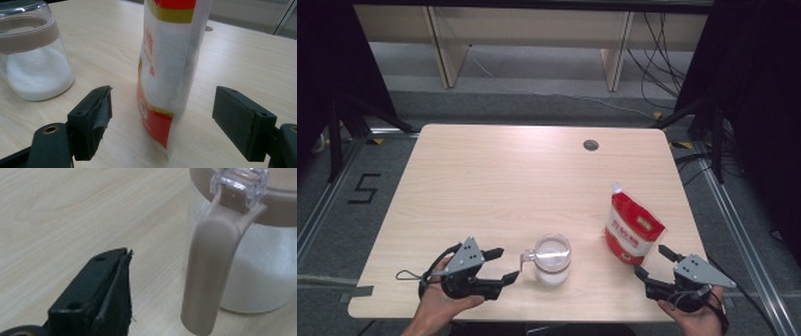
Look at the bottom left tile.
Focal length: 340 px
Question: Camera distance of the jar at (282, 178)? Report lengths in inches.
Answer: 5.3 inches

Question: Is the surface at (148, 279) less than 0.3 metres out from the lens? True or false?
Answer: True

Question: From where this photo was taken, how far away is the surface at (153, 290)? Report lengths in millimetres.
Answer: 216 millimetres

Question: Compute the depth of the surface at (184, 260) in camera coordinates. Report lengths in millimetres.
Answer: 231 millimetres

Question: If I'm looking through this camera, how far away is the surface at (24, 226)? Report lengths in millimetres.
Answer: 255 millimetres

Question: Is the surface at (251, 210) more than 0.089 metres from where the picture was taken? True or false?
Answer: True

